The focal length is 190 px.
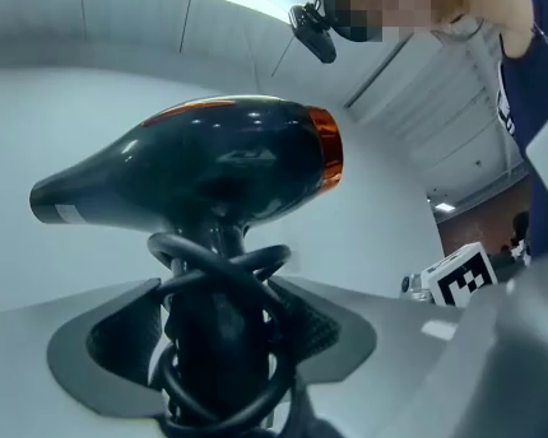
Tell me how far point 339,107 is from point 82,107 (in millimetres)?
1922

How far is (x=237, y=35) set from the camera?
3.011ft

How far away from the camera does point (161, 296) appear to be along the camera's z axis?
0.296 ft

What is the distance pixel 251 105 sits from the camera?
0.307 ft

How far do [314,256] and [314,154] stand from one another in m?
0.790

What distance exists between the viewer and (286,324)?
0.342 ft

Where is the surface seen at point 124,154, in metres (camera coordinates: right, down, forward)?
(-0.079, -0.033, 0.078)

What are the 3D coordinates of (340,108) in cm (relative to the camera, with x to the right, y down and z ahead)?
(65.5, -96.7, 160.6)

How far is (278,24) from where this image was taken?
2.962 feet

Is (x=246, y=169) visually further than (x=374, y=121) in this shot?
No

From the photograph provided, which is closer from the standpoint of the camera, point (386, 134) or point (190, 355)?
point (190, 355)

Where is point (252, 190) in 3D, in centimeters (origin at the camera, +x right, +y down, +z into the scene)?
(-1.1, -1.5, 10.2)

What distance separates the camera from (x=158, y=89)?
2.383 ft

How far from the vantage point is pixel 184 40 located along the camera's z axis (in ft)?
2.779

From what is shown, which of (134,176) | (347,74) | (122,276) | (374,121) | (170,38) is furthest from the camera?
(374,121)

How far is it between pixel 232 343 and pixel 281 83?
1640 millimetres

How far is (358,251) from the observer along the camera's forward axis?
1.020 metres

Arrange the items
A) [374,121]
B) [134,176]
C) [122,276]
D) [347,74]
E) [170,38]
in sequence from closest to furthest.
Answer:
[134,176], [122,276], [170,38], [347,74], [374,121]

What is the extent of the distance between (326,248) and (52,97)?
1.524 metres

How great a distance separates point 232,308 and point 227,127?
91 mm

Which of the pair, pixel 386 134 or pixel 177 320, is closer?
pixel 177 320

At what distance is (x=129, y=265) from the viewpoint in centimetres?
47.8

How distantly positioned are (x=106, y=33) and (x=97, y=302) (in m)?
1.680
